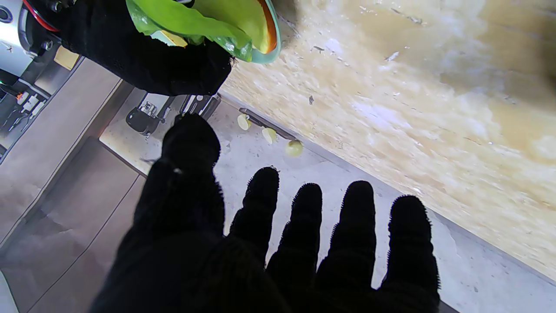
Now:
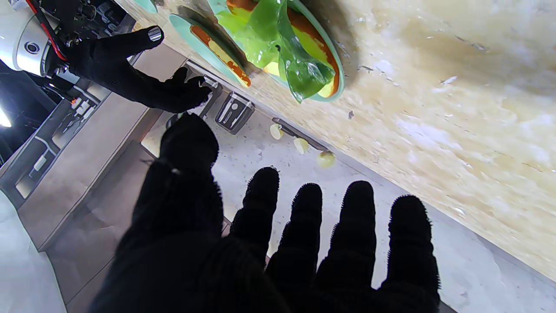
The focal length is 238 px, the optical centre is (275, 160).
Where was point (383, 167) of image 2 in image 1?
[347, 152]
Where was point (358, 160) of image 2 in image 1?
[324, 147]
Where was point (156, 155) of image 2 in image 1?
[117, 152]
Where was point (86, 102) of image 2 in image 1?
[34, 97]
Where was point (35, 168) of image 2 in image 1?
out of view
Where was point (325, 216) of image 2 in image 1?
hidden
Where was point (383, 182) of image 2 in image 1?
[349, 168]
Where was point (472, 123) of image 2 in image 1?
[417, 100]
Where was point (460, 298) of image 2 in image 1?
hidden
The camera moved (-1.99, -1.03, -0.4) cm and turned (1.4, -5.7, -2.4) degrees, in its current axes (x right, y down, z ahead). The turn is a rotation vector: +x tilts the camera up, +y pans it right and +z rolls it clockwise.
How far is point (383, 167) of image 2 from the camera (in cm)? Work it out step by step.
Same point in image 1: (347, 152)
Lens distortion: small
Corrected for the turn = (347, 152) rotated by (-1.4, 5.7, 2.4) degrees = (374, 161)
Parallax in x = 374 - 383 = -9 px, too small to triangulate
Estimated depth ≈ 45.4 cm
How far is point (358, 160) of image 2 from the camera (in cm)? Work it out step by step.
Same point in image 1: (324, 147)
Lens distortion: small
Corrected for the turn = (324, 147) rotated by (-1.4, 5.7, 2.4) degrees = (350, 155)
Parallax in x = 350 - 358 = -8 px, too small to triangulate
Estimated depth ≈ 52.2 cm
